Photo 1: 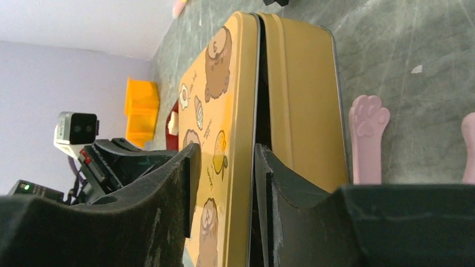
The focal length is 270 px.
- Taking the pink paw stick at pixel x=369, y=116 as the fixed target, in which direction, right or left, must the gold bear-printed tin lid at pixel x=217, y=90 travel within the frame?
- Right
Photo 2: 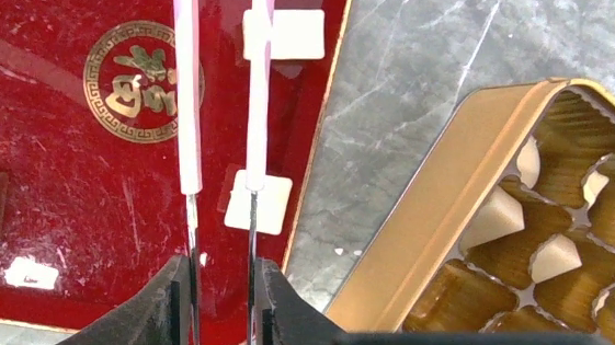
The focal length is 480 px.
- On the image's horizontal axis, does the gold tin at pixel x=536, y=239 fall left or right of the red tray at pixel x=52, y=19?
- Right
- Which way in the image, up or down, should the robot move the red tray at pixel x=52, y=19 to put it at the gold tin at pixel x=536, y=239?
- Down
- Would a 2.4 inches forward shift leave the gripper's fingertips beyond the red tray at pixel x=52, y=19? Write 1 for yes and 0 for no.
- 0
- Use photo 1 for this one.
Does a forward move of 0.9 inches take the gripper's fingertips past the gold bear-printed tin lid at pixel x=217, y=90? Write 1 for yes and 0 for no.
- 0
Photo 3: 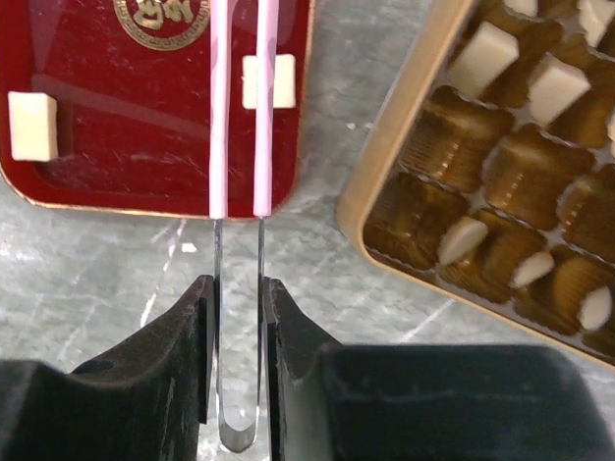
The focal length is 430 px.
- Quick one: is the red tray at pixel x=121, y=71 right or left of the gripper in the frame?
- Left
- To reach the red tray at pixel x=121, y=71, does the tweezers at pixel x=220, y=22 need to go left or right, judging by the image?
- Left
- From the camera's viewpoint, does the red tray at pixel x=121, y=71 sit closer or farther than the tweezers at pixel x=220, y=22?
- Farther
